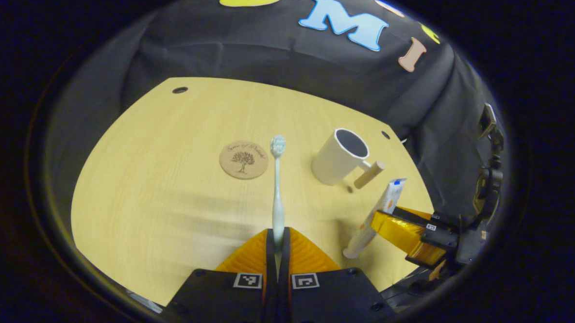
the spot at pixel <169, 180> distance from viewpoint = 0.204 metres
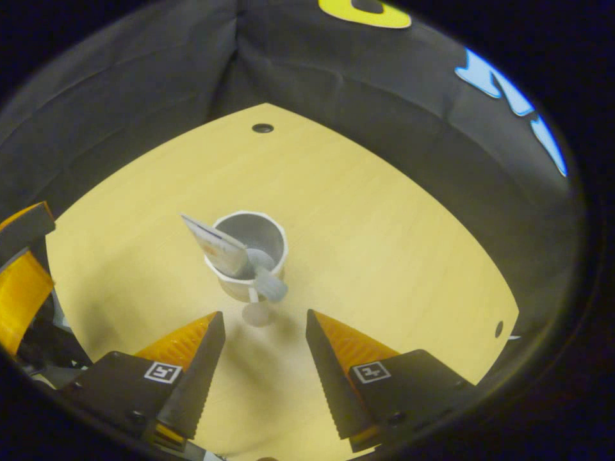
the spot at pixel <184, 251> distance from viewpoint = 0.263 metres
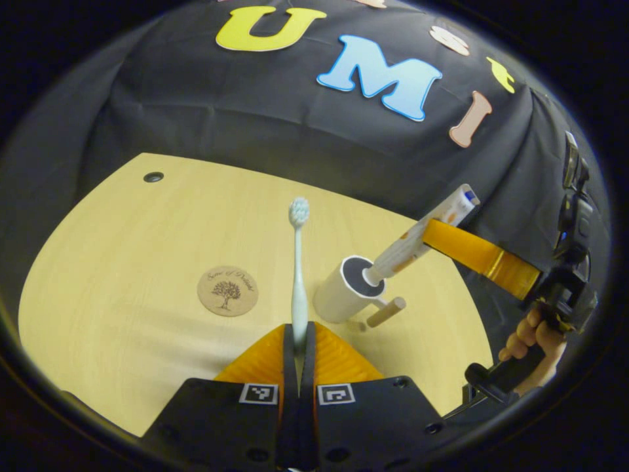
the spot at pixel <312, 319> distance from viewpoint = 0.310 metres
